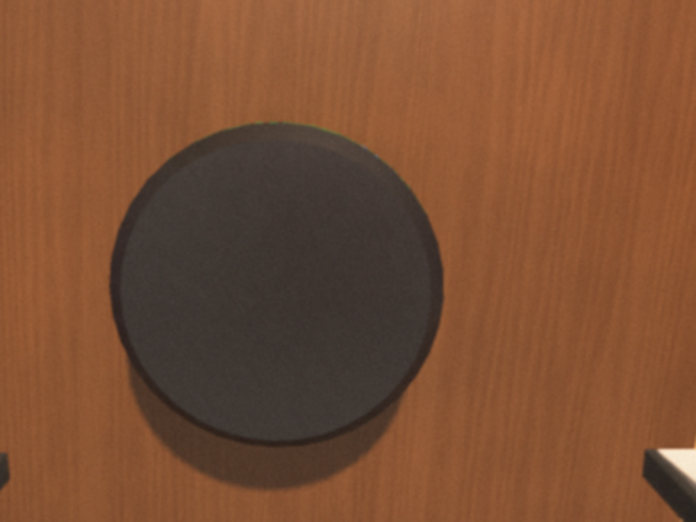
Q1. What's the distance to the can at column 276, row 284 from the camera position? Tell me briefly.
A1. Close to 16.2 cm.

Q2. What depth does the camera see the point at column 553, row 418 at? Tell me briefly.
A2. Roughly 21.0 cm from the viewpoint.

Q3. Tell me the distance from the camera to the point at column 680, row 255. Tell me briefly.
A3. It's 20.1 cm away.

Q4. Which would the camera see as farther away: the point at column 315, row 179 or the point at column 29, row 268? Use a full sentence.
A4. The point at column 29, row 268 is the more distant one.

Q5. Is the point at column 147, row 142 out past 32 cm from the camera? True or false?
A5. False.

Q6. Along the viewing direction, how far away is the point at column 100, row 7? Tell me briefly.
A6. About 18.0 cm.

